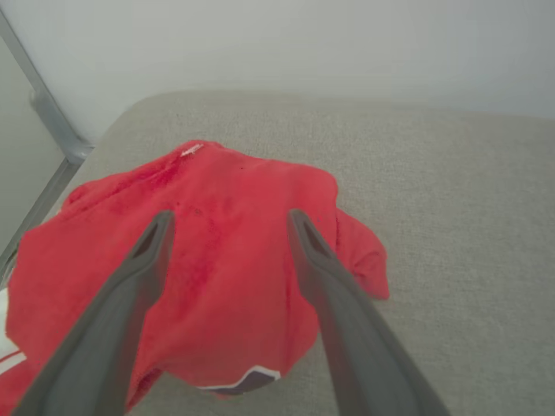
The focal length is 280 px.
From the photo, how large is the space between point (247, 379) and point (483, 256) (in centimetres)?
18.7

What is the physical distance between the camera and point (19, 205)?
0.512 metres

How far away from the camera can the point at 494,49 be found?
16.04 inches

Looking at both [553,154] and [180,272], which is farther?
[553,154]

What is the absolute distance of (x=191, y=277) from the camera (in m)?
0.123

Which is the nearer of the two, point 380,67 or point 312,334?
point 312,334

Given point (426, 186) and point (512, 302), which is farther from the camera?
point (426, 186)

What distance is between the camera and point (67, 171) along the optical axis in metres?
0.631

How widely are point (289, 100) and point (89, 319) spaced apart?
324 millimetres

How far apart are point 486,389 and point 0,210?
0.721 metres

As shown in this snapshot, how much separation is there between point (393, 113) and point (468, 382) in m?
0.255

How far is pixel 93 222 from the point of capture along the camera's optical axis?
134 millimetres

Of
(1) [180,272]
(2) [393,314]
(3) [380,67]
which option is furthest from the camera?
(3) [380,67]

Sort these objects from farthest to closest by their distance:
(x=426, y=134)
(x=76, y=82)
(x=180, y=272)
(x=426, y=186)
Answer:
(x=76, y=82)
(x=426, y=134)
(x=426, y=186)
(x=180, y=272)

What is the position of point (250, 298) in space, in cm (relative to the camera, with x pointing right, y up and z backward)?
(-1.2, -4.1, -12.8)

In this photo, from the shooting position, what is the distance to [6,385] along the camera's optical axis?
0.389ft

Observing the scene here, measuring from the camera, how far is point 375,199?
24.4 cm

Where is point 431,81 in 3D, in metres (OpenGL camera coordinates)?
(0.236, 0.195, -0.455)

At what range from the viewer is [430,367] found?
0.569ft

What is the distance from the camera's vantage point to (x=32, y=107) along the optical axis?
1.652ft

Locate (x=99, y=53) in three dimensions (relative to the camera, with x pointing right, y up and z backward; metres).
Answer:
(-0.336, 0.295, -0.485)

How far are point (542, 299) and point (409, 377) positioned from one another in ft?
0.683

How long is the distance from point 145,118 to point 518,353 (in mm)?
392
